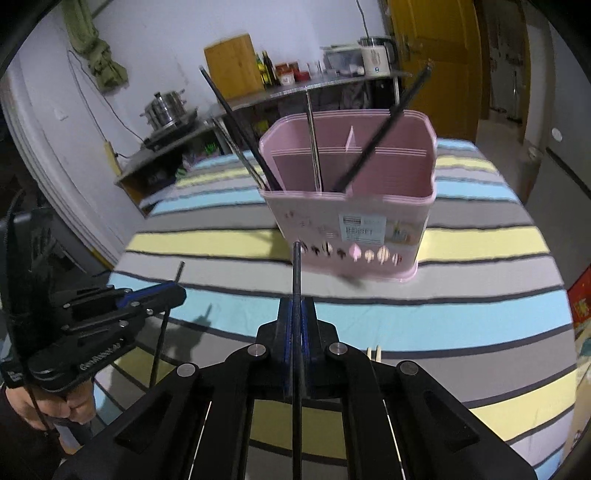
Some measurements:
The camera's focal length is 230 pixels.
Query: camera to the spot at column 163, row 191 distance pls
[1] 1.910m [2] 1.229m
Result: 2
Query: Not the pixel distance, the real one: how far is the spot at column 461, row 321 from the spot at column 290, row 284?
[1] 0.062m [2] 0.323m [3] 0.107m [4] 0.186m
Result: 4
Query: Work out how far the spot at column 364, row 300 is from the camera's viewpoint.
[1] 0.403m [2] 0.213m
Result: 2
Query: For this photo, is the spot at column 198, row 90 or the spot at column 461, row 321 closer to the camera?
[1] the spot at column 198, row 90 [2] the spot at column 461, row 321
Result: 2
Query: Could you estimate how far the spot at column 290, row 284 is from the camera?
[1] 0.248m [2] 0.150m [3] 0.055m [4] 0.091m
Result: 1
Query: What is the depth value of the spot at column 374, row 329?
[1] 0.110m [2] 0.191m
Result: 2
